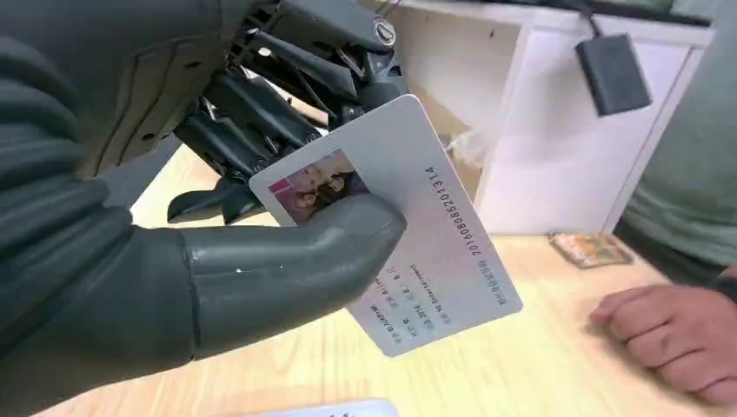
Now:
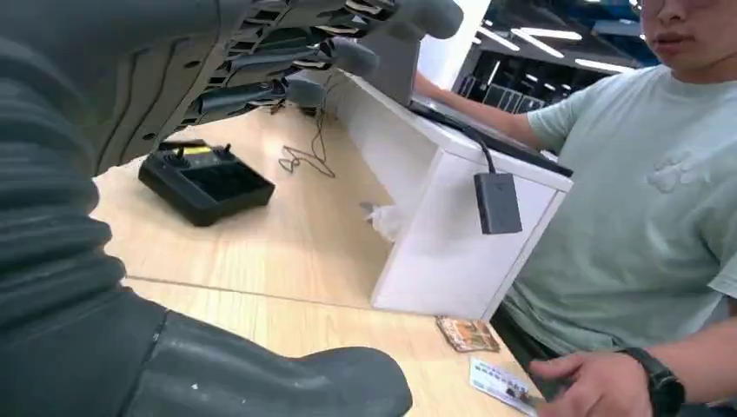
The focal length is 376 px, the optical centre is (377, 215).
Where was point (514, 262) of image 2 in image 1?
[638, 155]
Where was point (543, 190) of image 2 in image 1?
[672, 52]
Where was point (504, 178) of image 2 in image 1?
[616, 41]
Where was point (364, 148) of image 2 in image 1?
[428, 84]
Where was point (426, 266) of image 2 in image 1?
[528, 177]
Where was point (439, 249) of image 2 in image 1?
[541, 154]
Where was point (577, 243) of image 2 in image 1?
[721, 120]
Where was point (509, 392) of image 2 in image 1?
hidden
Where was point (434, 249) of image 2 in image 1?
[535, 155]
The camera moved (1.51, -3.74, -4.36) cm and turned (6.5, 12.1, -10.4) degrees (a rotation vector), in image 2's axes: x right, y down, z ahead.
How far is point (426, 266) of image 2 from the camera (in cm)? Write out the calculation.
Match in image 1: (528, 177)
Lens distortion: small
Without the rotation = (528, 177) rotated by (-6.5, -12.1, 10.4) degrees = (442, 240)
Shift in y = 240 - 266 = -26 px
Pixels from centre = 240 - 215 = 25 px
Depth = (focal length · move down - pixels from centre · move ahead) / shift = (376 · (-3.74) - 25 · (-4.36)) / (-26) = (-1406.24 - (-109)) / (-26) = -1297.24 / (-26) = 49.9 cm
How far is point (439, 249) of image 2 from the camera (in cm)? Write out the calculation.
Match in image 1: (541, 154)
Lens distortion: small
Without the rotation = (541, 154) rotated by (-6.5, -12.1, 10.4) degrees = (457, 221)
Shift in y = 221 - 249 = -28 px
Pixels from centre = 221 - 215 = 6 px
Depth = (focal length · move down - pixels from centre · move ahead) / shift = (376 · (-3.74) - 6 · (-4.36)) / (-28) = (-1406.24 - (-26.16)) / (-28) = -1380.08 / (-28) = 49.3 cm
